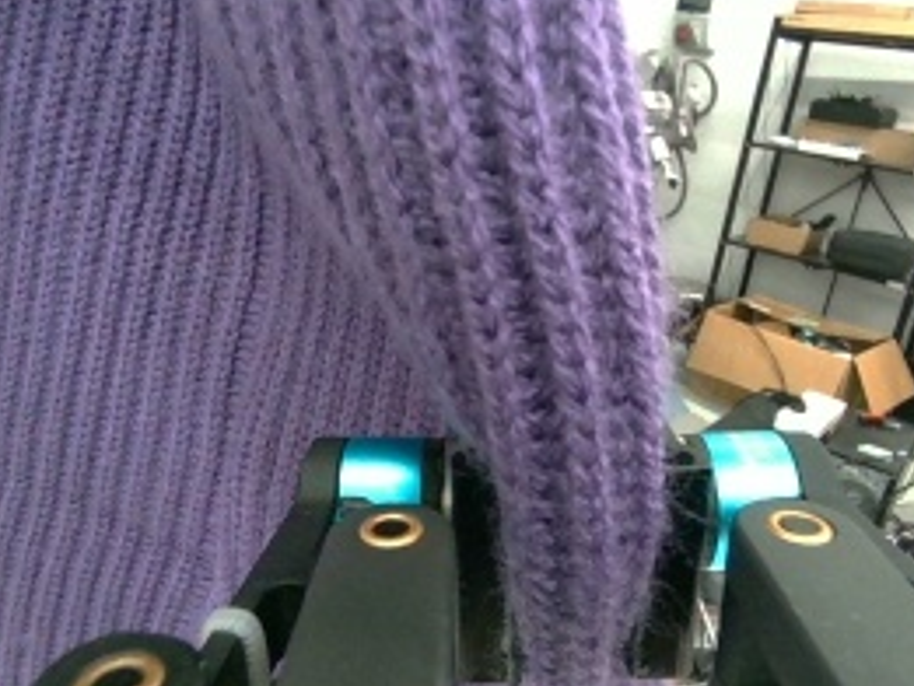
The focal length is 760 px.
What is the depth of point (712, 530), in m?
0.086
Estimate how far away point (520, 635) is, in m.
0.091
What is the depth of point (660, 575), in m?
0.089
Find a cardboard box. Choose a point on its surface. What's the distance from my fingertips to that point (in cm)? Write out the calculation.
Where the fingertips would meet: pixel (529, 437), depth ≈ 11.2 cm
Cardboard box: pixel (751, 355), depth ≈ 245.9 cm
Ahead = object depth − fingertip depth = 245.9 − 11.2 = 234.7 cm
Right of the fingertips ≈ 90.8 cm
Down from the fingertips ≈ -9.4 cm
Total distance = √(ahead² + right² + down²) = √(234.7² + 90.8² + (-9.4)²) = 251.8 cm
